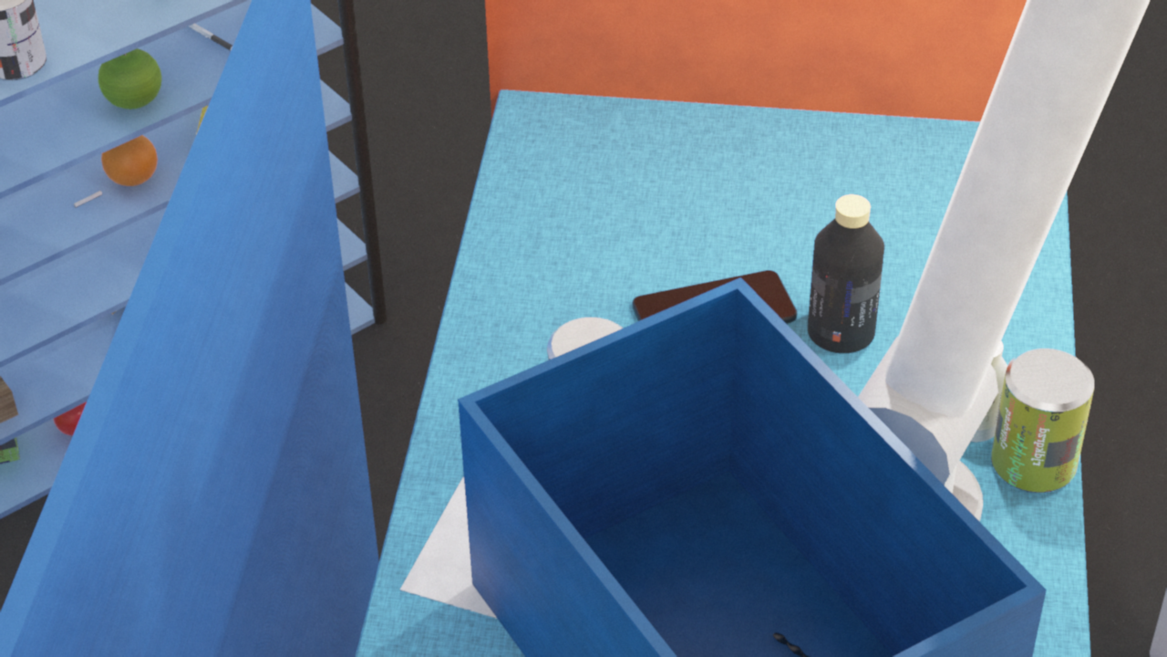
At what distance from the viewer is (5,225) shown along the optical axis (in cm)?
284.8

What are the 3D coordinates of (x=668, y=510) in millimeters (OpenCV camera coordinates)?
(73, 156, 1850)

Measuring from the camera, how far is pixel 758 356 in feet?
5.726

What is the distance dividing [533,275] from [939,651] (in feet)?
2.366

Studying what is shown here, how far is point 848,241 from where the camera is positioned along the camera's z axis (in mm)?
1914

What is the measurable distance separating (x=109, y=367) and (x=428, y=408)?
0.321 metres

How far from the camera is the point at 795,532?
180.8cm

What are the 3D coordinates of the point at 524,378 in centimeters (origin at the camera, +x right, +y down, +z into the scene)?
(-4.5, 3.8, 166.2)

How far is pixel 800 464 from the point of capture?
175.1cm

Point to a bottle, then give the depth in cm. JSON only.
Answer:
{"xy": [846, 279], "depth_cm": 192.8}

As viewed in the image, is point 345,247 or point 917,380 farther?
point 345,247

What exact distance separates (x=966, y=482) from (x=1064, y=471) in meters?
0.090

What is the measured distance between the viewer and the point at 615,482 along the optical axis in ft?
5.915

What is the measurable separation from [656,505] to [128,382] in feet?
1.501

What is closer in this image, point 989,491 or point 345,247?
point 989,491

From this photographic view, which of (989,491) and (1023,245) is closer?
(1023,245)

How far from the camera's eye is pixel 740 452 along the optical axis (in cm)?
184.4

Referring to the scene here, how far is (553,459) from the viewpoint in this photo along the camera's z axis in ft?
5.706
